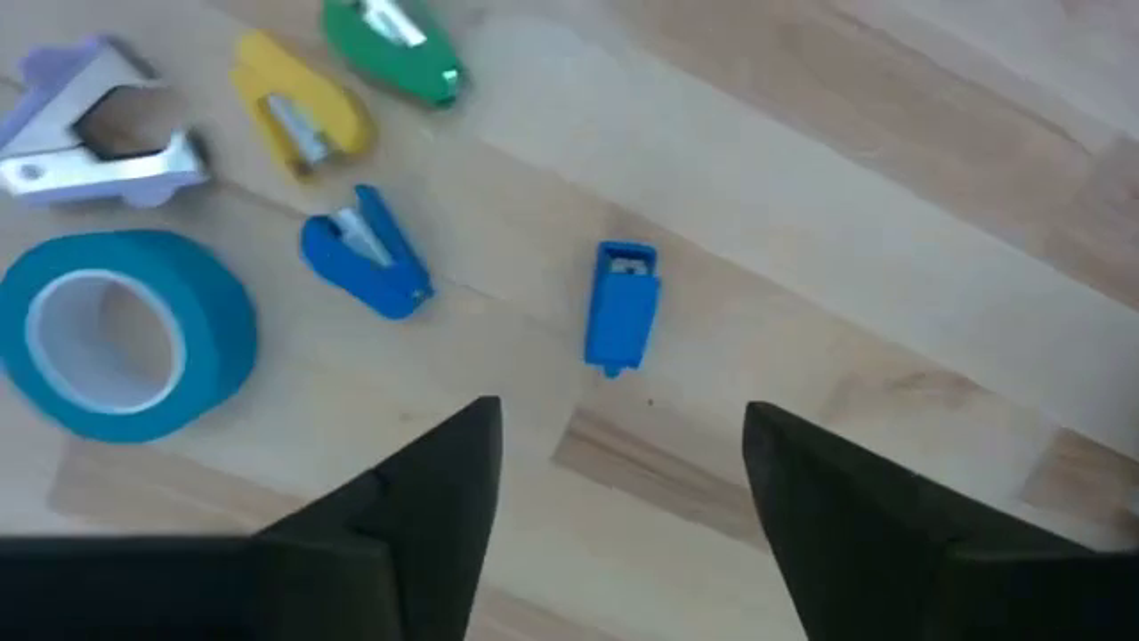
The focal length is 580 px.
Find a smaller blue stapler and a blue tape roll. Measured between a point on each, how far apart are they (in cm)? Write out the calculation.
Smaller blue stapler: pixel (358, 251), depth ≈ 16.6 cm
Blue tape roll: pixel (116, 406), depth ≈ 16.6 cm
Offset in the image plane ≈ 8.4 cm
Depth offset = 16.6 − 16.6 = 0.0 cm
Straight-line distance = √(offset in the image plane² + depth offset²) = √(8.4² + 0.0²) = 8.4 cm
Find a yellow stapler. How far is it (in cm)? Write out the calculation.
Position in the image: (314, 123)
Edge pixels: (255, 120), (328, 79)
Apparent size = √((328 − 255)² + (120 − 79)²) = 84 px
True size ≈ 2.4 cm
Depth = focal length × true size / apparent size = 580 × 2.4 / 84 = 16.6 cm
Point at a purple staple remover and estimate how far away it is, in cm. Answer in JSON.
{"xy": [54, 171], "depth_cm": 16.2}
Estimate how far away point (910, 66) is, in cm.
17.1
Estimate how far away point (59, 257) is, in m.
0.155
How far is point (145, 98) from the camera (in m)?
0.169
